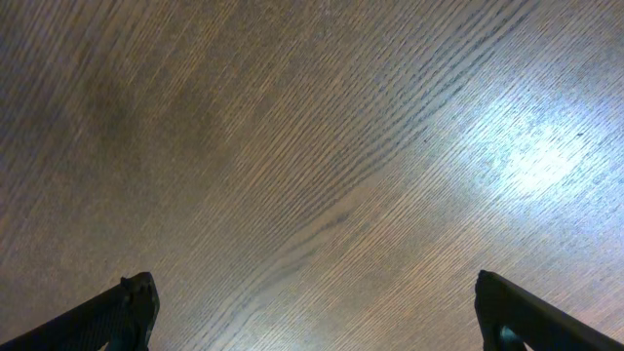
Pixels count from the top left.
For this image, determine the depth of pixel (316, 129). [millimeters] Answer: 200 millimeters
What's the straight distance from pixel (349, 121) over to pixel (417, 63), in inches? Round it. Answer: 2 inches
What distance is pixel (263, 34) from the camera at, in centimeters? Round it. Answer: 18 centimeters
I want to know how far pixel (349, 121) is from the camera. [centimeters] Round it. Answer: 20 centimeters
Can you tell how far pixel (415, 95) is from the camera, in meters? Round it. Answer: 0.20 meters
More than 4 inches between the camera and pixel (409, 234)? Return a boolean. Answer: True
